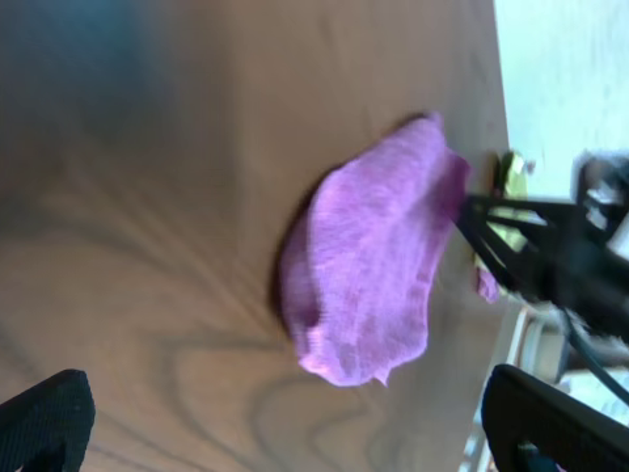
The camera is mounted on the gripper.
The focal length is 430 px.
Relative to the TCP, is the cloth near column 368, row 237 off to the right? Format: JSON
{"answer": true}

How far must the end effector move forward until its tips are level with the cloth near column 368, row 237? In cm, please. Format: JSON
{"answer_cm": 23.9}

